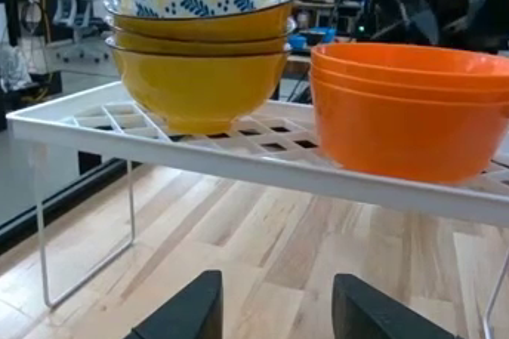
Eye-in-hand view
Input: If the camera were level and pointing due south, would the plain orange bowl located at (419, 141) be toward the east or west?
Output: west
Input: Pulling the plain orange bowl located at (419, 141) toward the side edge of the photo it's closest to: right or left?
Output: right
